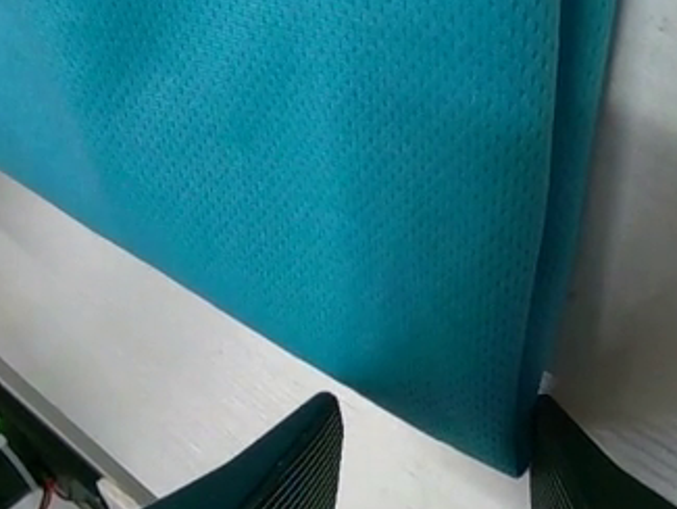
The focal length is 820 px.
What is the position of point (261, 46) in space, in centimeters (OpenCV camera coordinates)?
(-1.1, -3.1, 12.7)

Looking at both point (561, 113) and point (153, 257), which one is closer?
point (561, 113)

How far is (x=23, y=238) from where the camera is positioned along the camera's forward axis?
31.4 centimetres

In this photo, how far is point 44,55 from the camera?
170 millimetres

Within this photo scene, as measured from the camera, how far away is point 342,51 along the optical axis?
4.54 inches

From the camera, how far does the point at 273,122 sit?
134mm

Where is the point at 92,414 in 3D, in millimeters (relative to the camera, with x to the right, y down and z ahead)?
(-117, 78, 410)

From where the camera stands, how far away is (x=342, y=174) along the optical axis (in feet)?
0.42

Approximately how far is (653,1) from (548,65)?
0.54 inches

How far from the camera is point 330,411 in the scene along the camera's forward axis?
135mm

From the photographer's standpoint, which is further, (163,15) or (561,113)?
(163,15)

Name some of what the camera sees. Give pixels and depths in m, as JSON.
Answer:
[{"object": "teal shirt", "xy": [259, 78], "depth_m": 0.131}]

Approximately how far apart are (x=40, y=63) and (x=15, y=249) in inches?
6.68

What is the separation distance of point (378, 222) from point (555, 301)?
3.0 centimetres

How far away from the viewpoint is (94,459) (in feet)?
1.52

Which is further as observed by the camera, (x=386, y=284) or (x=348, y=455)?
(x=348, y=455)

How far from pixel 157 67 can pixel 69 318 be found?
20.7cm

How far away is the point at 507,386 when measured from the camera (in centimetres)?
13.2
